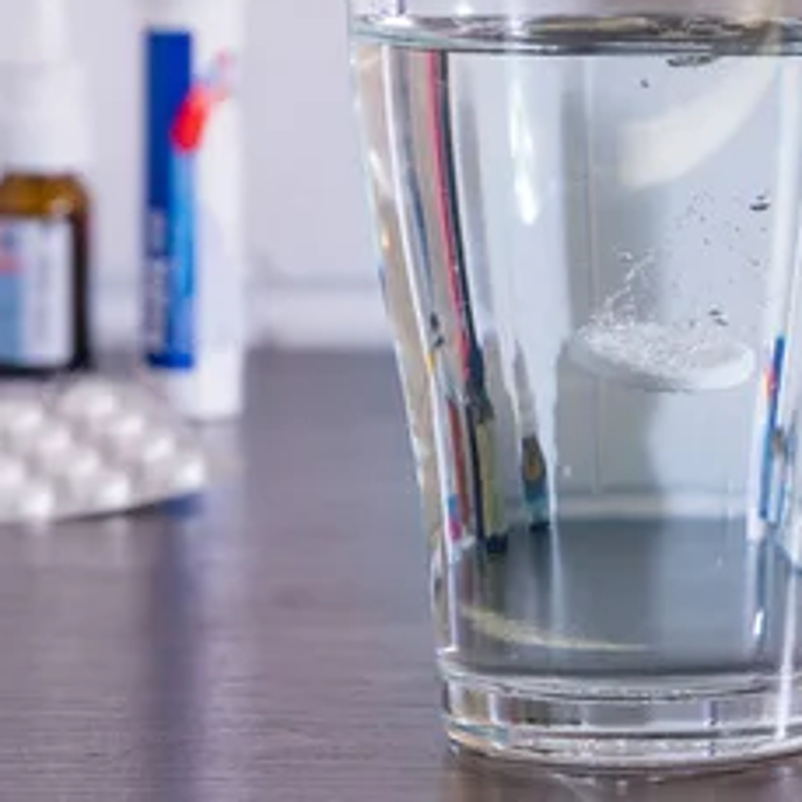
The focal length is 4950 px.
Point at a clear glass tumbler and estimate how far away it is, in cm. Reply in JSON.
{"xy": [635, 281], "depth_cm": 68.3}
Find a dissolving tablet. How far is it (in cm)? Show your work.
Location: (667, 358)
Edges: (572, 348), (758, 365)
Size in pixels = √((758 - 572)² + (365 - 348)²) = 187 px
Actual size ≈ 2.6 cm
Depth = focal length × actual size / size in pixels = 4950 × 2.6 / 187 = 68.8 cm
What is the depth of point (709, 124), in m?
0.68
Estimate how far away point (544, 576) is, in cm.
69.2
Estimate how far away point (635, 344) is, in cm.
68.6
